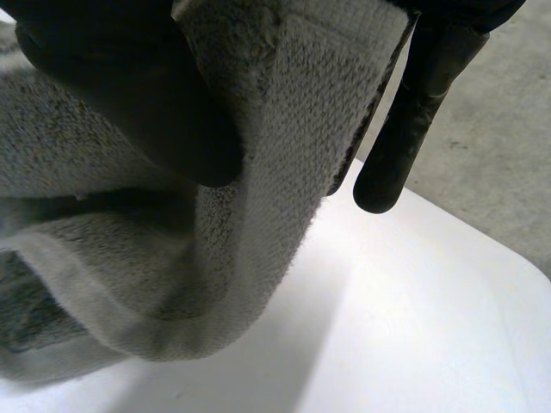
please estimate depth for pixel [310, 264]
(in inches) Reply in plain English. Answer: The distance between the lens and pixel [310, 264] is 12.4 inches.
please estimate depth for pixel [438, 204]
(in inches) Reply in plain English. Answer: The distance between the lens and pixel [438, 204] is 24.3 inches.
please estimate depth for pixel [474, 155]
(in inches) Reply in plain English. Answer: The distance between the lens and pixel [474, 155] is 22.4 inches.
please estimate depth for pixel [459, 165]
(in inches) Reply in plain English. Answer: The distance between the lens and pixel [459, 165] is 22.9 inches.
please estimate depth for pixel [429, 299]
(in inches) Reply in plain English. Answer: The distance between the lens and pixel [429, 299] is 13.2 inches.
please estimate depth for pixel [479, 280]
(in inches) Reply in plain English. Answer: The distance between the lens and pixel [479, 280] is 16.8 inches.
